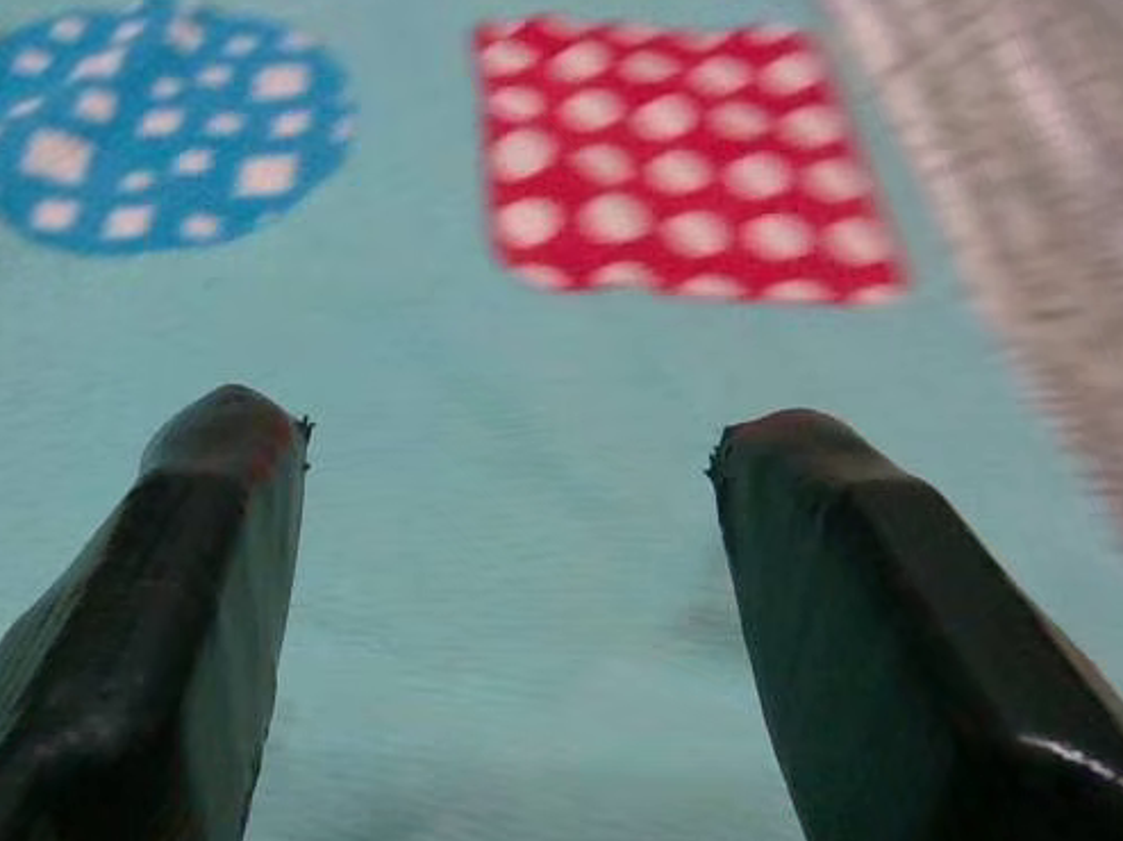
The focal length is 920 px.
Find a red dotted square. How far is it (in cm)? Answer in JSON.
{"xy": [664, 160], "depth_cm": 31.5}
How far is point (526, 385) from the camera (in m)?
0.248
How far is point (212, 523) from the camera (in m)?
0.070
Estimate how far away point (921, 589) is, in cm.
6.4
